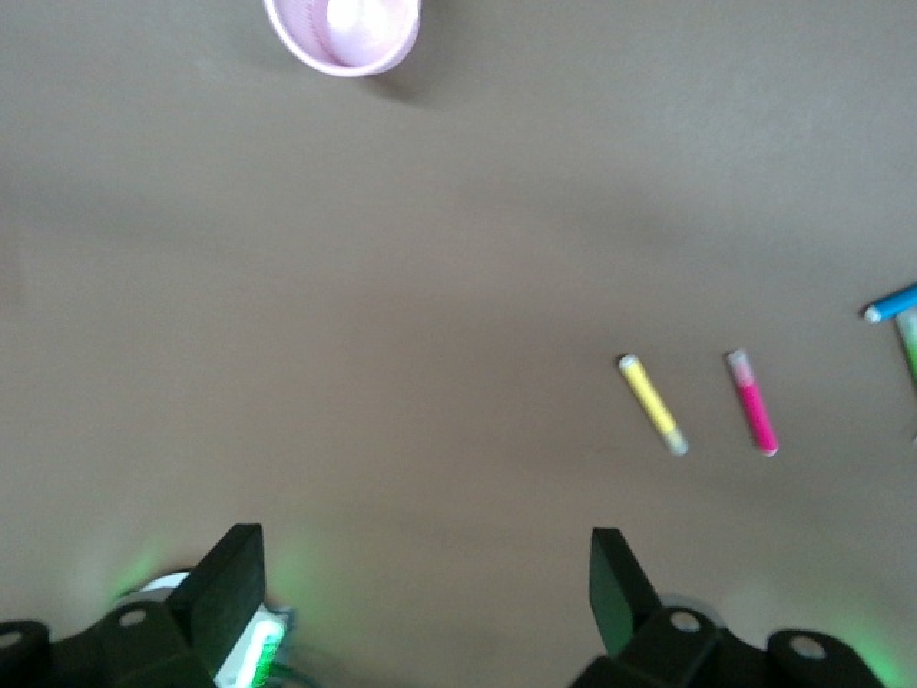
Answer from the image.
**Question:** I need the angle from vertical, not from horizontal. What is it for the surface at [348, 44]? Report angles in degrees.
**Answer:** 86 degrees.

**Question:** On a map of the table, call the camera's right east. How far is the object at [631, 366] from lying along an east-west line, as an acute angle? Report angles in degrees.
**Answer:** 56 degrees.

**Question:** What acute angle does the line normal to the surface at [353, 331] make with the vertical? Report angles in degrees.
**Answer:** 0 degrees.

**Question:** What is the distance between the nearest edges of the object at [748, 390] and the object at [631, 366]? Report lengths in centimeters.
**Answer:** 6.6 centimeters.

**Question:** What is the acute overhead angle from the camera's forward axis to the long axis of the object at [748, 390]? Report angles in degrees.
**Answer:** 24 degrees.

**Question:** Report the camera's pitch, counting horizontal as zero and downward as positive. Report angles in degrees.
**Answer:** 65 degrees.

